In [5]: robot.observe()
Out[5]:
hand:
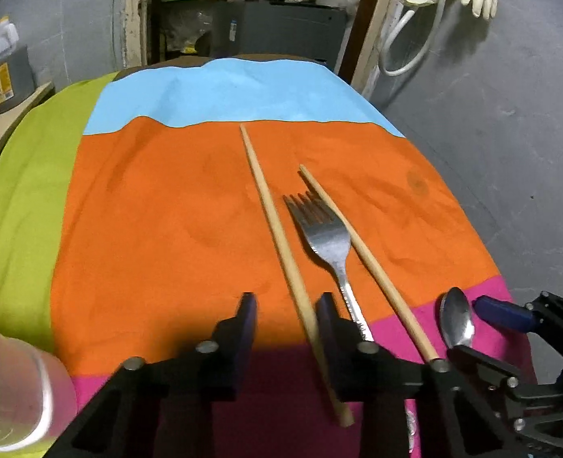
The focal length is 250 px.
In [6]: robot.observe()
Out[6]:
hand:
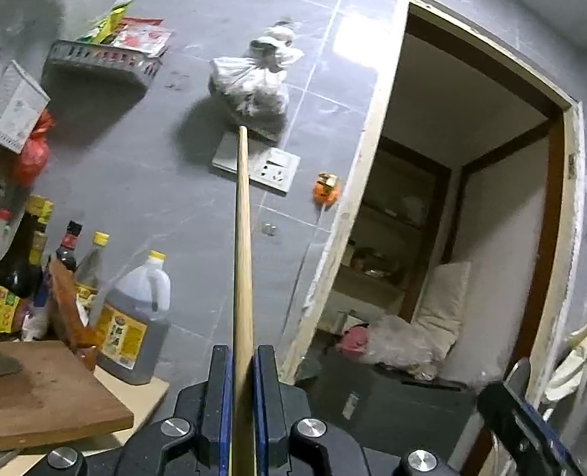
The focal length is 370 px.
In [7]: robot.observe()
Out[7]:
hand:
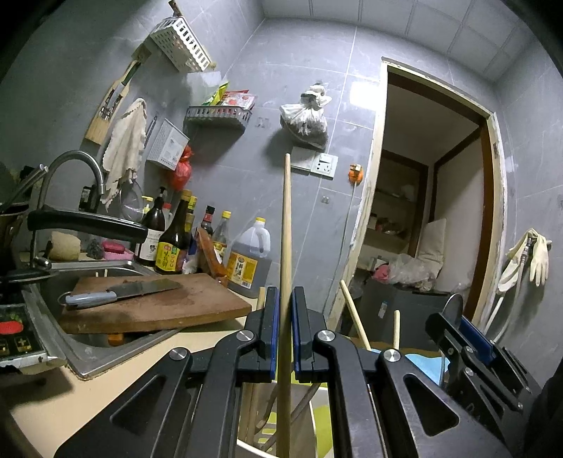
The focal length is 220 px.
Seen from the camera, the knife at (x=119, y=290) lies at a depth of thirty-three centimetres.
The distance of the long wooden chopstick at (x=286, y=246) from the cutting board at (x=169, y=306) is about thirty-two centimetres.
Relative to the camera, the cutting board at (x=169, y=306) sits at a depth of thirty-four centimetres.
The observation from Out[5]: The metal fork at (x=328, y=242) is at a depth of fourteen centimetres.
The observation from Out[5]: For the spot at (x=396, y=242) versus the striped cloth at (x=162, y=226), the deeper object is the spot at (x=396, y=242).
